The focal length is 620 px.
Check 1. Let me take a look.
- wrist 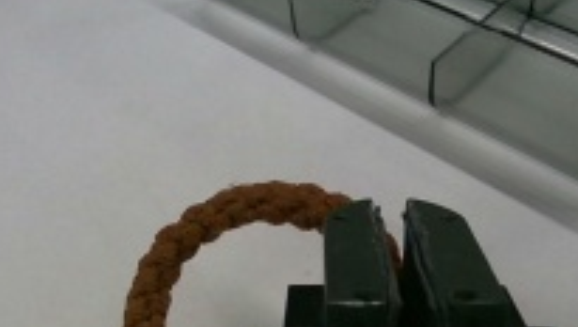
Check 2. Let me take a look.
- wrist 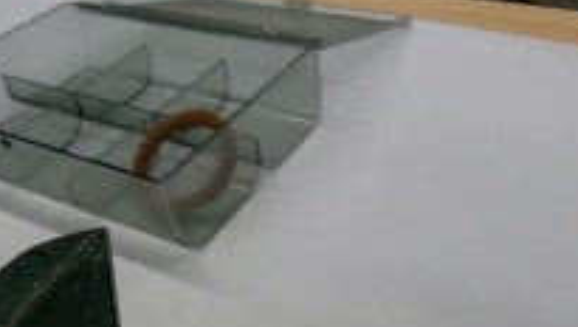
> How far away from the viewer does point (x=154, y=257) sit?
Close to 10.4 inches.
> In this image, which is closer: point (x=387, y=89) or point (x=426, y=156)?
It looks like point (x=426, y=156) is nearer.
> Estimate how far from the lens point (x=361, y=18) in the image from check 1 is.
Roughly 7.6 inches.
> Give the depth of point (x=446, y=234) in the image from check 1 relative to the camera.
Looks like 3.5 inches.
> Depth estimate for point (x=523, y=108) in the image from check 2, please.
Roughly 12.7 inches from the viewpoint.
